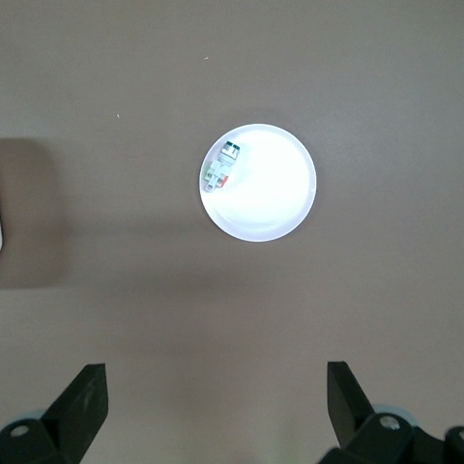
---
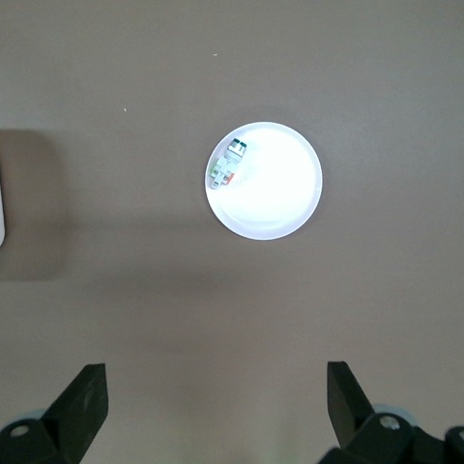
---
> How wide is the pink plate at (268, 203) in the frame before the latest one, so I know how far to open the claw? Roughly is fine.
About 188 mm.
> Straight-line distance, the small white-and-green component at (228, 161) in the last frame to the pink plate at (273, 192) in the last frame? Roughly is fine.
Best guess: 90 mm.
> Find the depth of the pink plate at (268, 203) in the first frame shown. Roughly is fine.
Depth: 614 mm.
